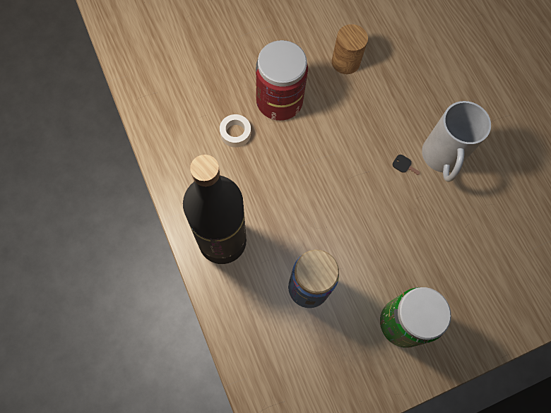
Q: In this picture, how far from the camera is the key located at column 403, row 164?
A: approximately 90.7cm
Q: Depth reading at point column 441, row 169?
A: approximately 89.7cm
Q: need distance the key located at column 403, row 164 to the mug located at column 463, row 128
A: approximately 11.1cm
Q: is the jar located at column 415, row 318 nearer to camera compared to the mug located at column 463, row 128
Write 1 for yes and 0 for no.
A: 1
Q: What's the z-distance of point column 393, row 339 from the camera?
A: approximately 78.7cm
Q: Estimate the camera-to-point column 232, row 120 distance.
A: approximately 90.7cm
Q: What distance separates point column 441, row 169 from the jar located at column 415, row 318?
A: approximately 29.2cm
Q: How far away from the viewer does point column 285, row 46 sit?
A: approximately 83.2cm
